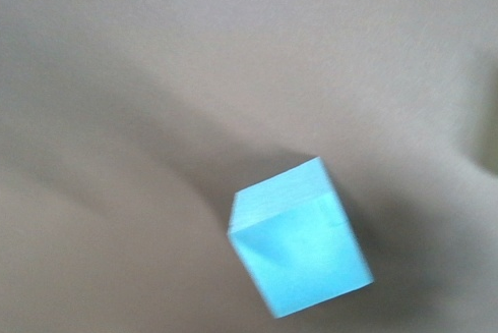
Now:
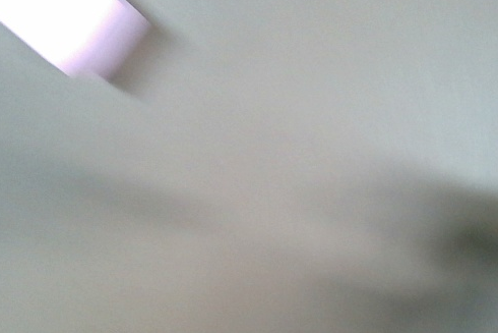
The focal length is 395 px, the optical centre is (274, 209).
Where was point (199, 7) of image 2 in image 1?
out of view
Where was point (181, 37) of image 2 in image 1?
out of view
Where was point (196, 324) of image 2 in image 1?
[79, 226]
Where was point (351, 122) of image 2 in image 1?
[381, 3]
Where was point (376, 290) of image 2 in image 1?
hidden
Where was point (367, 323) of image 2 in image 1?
hidden
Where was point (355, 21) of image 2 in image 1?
out of view
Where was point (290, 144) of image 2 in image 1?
[282, 4]
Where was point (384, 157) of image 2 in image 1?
[408, 75]
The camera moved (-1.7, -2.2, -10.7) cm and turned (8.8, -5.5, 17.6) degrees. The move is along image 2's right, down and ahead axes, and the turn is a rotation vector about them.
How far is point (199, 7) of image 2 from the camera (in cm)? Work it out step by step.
In image 1: out of view, so can't triangulate
Depth by eye ≈ 30.7 cm
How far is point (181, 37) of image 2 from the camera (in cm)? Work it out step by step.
In image 1: out of view, so can't triangulate
Depth by eye ≈ 31.2 cm
